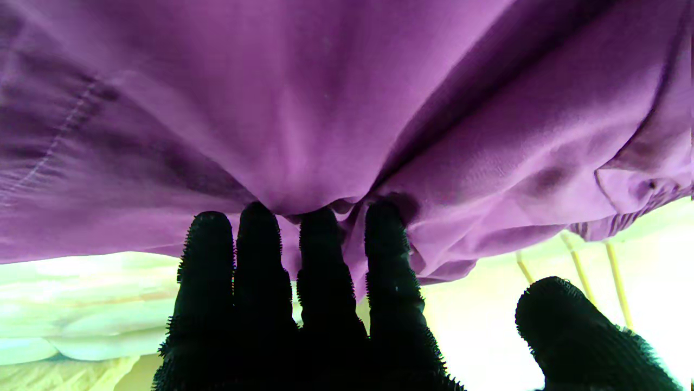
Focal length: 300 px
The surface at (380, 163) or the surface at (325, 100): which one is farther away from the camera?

The surface at (380, 163)

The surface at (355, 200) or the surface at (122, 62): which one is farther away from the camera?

The surface at (355, 200)

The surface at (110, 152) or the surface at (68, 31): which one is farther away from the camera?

The surface at (110, 152)

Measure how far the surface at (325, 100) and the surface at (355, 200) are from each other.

~1.8 inches

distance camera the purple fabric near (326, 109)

~3.5 inches

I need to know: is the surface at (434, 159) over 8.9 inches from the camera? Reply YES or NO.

NO

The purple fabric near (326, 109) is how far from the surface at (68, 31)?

~2.5 inches

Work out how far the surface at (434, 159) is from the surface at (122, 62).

~3.8 inches

